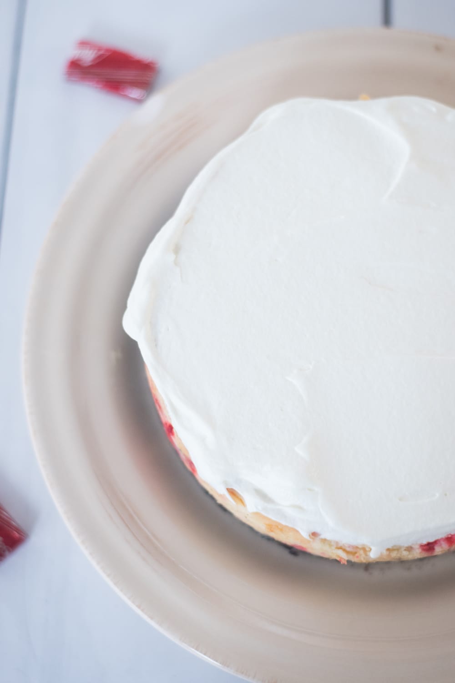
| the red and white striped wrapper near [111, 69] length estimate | 3.8 centimetres |
